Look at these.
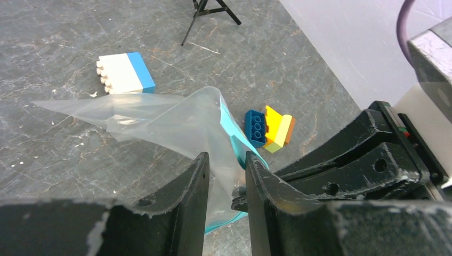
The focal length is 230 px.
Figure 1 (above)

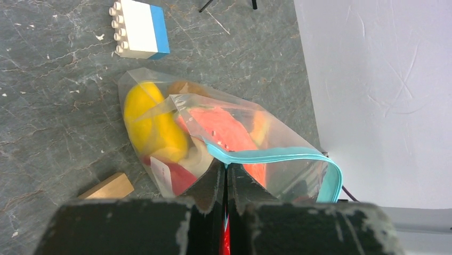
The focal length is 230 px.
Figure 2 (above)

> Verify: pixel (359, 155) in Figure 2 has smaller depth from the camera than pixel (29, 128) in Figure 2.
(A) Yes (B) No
(B) No
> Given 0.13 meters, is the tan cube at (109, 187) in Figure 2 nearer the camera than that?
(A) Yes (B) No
(B) No
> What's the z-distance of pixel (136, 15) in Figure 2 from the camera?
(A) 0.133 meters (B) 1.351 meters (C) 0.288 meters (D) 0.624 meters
(C) 0.288 meters
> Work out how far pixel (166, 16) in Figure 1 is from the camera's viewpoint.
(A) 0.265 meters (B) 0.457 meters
(B) 0.457 meters
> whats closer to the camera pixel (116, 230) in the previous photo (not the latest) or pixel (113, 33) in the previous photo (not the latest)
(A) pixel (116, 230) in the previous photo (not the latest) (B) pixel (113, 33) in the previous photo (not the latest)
(A) pixel (116, 230) in the previous photo (not the latest)
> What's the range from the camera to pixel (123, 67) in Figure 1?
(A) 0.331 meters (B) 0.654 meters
(A) 0.331 meters
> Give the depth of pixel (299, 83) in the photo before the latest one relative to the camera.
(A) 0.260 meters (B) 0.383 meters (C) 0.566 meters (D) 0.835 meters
(C) 0.566 meters
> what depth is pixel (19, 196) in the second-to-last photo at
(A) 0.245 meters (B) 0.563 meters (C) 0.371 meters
(A) 0.245 meters
